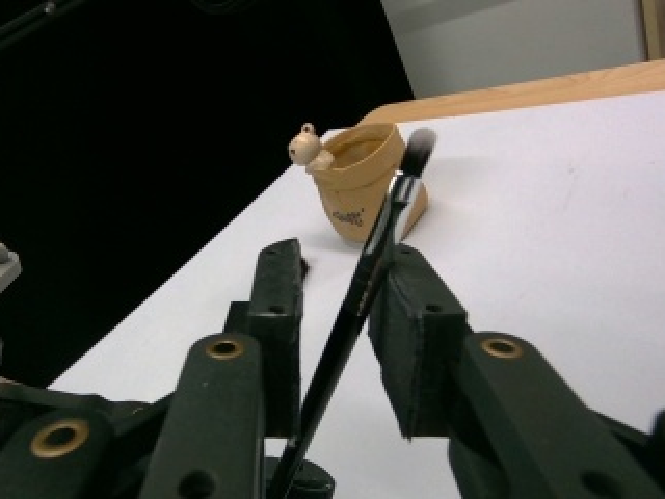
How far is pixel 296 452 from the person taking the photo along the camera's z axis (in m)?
0.102

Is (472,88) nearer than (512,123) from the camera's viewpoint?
No

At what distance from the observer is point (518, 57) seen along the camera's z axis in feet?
4.789

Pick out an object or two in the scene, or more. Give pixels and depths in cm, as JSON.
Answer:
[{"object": "handle", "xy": [346, 323], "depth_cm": 9.2}]

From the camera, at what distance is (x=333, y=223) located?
0.384 metres

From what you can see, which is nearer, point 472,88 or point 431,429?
point 431,429

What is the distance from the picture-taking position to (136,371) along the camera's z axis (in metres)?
0.388

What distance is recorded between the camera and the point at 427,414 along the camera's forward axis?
8.4 centimetres

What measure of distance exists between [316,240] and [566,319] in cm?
23.0

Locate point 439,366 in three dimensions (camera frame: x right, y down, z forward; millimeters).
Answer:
(19, 21, 81)

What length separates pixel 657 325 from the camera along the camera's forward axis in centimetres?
22.2

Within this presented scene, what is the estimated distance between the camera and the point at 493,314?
0.880ft

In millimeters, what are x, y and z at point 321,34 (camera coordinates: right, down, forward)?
(-38, -667, 1398)

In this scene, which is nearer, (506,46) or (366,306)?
(366,306)

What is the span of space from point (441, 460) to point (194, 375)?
18.6cm

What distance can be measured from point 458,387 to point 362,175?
0.264 m

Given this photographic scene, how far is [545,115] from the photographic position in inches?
16.06

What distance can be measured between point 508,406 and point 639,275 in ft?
0.760
